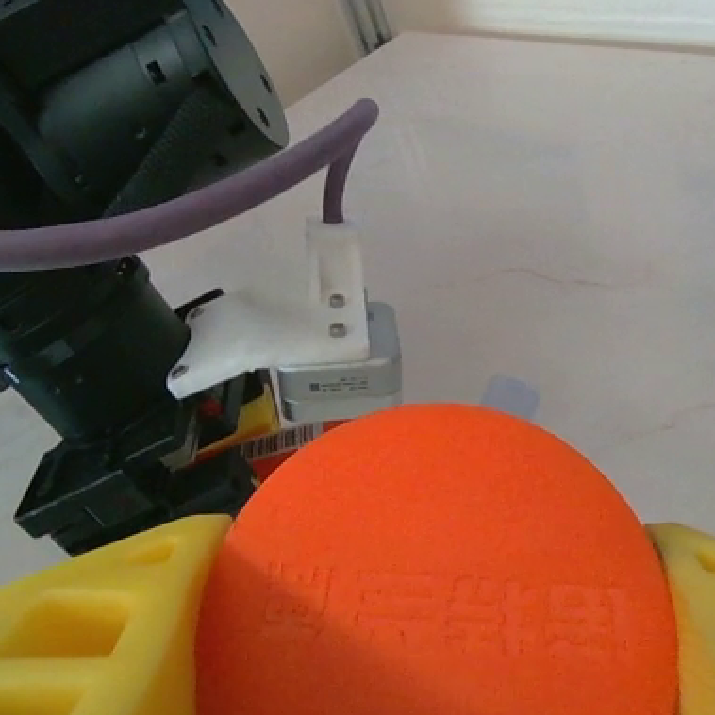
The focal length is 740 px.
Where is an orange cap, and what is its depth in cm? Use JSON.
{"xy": [436, 581], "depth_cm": 7.4}
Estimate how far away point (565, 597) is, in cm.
7.2
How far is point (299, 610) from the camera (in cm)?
7.2
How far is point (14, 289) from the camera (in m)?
0.22
